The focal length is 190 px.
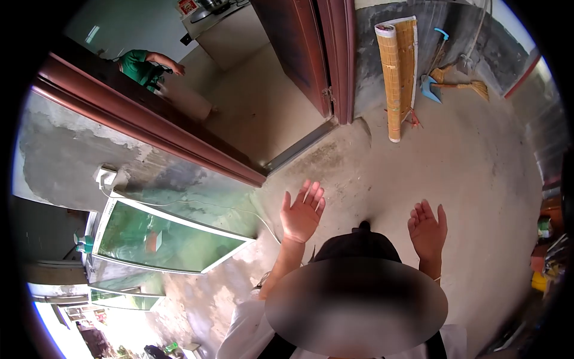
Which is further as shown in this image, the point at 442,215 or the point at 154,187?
the point at 154,187

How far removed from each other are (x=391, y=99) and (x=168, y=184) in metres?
1.39

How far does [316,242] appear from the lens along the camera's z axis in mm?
1520

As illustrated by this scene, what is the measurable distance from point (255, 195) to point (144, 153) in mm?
1043

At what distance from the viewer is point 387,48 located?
606 mm

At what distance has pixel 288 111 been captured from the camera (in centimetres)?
155.0

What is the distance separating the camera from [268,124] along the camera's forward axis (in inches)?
63.37

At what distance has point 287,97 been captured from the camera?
5.016ft

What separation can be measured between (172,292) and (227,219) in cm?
145.3

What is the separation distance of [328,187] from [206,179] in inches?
36.88

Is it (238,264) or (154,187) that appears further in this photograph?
(238,264)

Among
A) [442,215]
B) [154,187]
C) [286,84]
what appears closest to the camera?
[442,215]

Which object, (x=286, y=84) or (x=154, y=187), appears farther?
(x=286, y=84)

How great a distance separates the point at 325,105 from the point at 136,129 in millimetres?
1270

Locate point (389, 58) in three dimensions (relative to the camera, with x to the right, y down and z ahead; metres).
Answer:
(0.479, -0.668, 0.664)

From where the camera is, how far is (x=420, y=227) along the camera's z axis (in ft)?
1.17

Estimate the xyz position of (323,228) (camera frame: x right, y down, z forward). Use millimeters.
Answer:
(233, 306, 1458)

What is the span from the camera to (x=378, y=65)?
862 millimetres

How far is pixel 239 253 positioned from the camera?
1558 mm

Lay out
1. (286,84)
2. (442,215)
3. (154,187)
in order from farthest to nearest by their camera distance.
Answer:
1. (286,84)
2. (154,187)
3. (442,215)

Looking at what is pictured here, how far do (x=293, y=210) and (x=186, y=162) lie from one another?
62.7 centimetres

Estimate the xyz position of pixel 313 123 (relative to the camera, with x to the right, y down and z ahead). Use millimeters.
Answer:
(160, -562, 1466)

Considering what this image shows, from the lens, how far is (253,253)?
1523 millimetres
